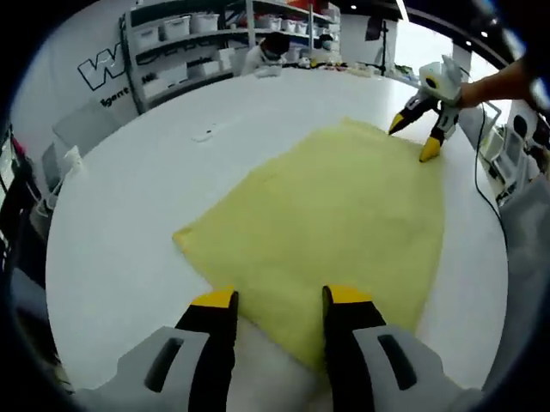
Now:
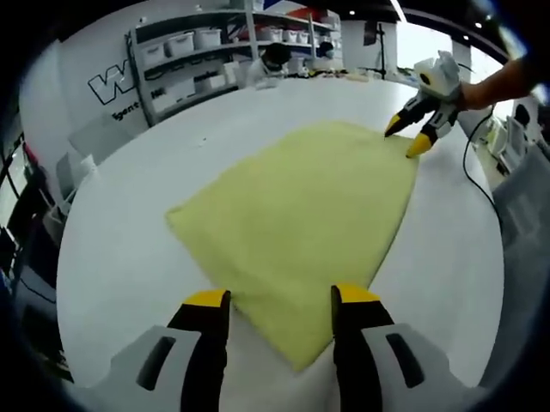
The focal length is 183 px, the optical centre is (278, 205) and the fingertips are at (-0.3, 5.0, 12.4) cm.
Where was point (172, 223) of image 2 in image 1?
[181, 246]
